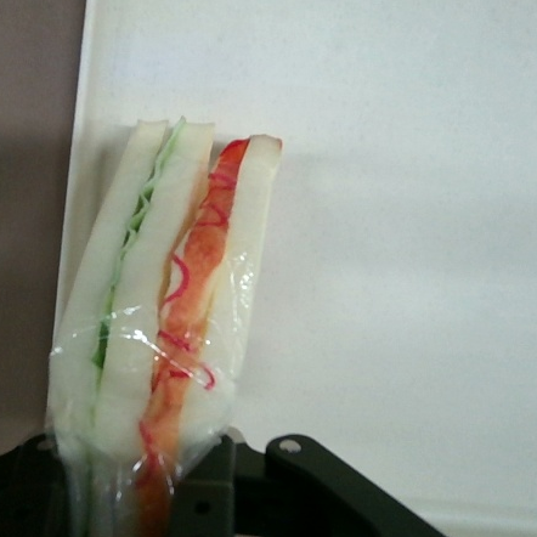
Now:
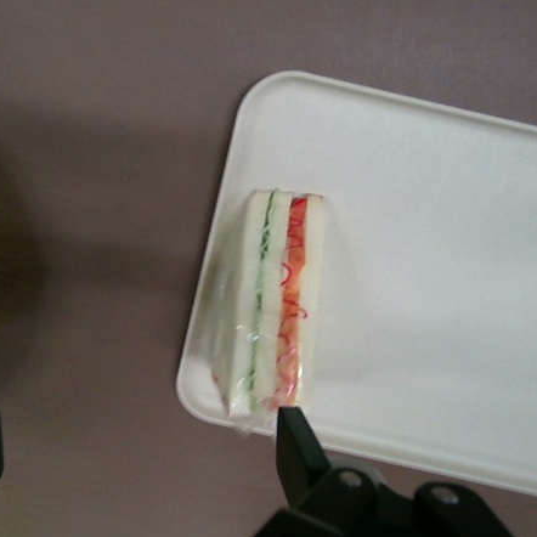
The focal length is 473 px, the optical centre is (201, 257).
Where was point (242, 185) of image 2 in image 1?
[118, 114]
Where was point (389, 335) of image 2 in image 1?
[376, 351]
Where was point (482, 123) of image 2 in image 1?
out of view
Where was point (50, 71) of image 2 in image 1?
out of view
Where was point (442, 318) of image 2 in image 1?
[454, 317]
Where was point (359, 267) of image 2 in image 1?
[323, 246]
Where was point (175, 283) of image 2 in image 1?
[22, 298]
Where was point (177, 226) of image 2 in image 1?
[13, 196]
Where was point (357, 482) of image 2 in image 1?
on the gripper
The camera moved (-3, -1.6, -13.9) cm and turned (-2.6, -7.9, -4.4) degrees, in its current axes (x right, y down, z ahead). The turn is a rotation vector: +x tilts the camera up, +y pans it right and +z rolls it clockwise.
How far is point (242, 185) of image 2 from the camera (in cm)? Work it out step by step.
In image 1: (118, 114)
Lens distortion: small
With the camera's turn undone = (118, 114) rotated by (2.6, 7.9, 4.4) degrees = (195, 89)
Parallax in y = 89 - 185 = -96 px
Pixels from centre = 89 - 257 = -168 px
Depth = (focal length * move down - pixels from centre * move ahead) / parallax = (473 * (-1.6) - (-168) * (-13.9)) / (-96) = (-756.8 - 2335.2) / (-96) = -3092 / (-96) = 32.2 cm
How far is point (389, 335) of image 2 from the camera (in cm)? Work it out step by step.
In image 1: (376, 351)
Lens distortion: small
With the camera's turn undone = (376, 351) rotated by (2.6, 7.9, 4.4) degrees = (445, 350)
Parallax in x = 445 - 389 = 56 px
Pixels from centre = 445 - 201 = 244 px
Depth = (focal length * move right - pixels from centre * move ahead) / parallax = (473 * (-3) - 244 * (-13.9)) / 56 = (-1419 - (-3391.6)) / 56 = 1972.6 / 56 = 35.2 cm
